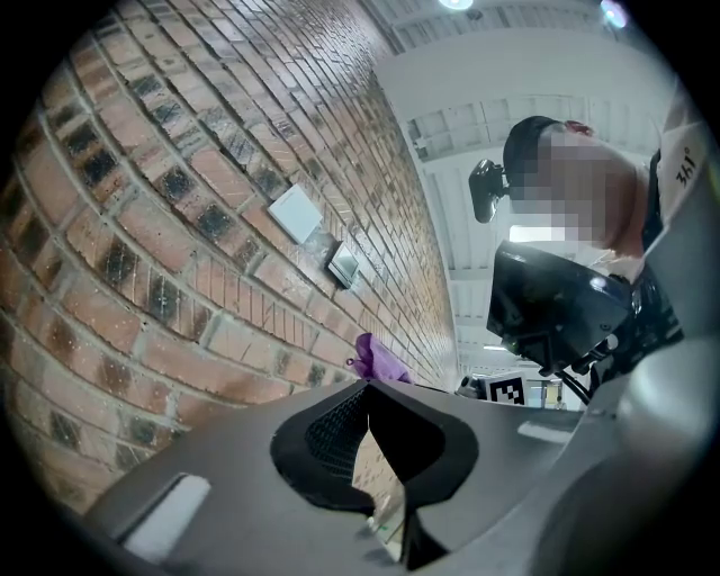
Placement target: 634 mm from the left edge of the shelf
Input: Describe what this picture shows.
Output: A fisheye view past a grey and black gripper shows a brick wall on the left and a person in a dark cap, with a pixelated face, beside dark equipment on the right.
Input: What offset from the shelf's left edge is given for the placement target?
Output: 634 mm
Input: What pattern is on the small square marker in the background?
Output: It has a blocky black-and-white pattern, like a coded tag.
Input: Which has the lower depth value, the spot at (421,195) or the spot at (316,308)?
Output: The spot at (316,308)
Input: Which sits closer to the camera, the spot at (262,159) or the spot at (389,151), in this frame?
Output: The spot at (262,159)
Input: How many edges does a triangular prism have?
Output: Nine edges
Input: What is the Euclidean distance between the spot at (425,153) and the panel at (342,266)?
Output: About 1391 mm
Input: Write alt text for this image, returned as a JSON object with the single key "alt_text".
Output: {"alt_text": "Wide-angle view from a gripper camera beside a brick wall, with a purple item near the middle and a person in a cap on the right."}
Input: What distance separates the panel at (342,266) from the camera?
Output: About 395 mm
